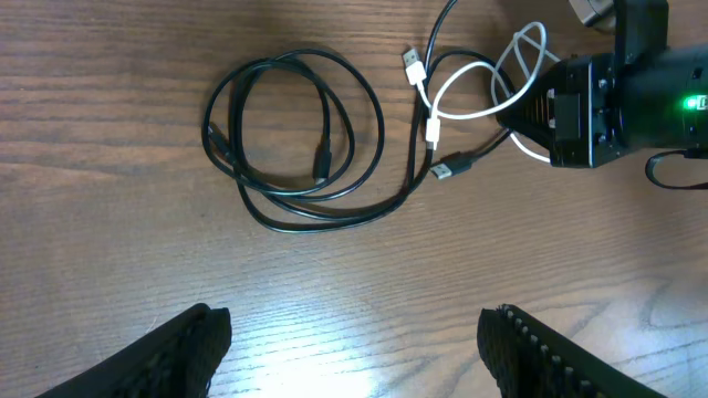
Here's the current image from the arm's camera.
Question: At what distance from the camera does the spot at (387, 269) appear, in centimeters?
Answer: 28.9 cm

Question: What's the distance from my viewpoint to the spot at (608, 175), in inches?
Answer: 14.1 in

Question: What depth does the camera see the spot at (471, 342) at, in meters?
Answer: 0.308 m

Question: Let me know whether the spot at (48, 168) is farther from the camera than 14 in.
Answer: no

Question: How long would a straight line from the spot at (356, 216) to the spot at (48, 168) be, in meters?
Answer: 0.206 m

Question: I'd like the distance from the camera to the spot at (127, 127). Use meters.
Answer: 0.240 m

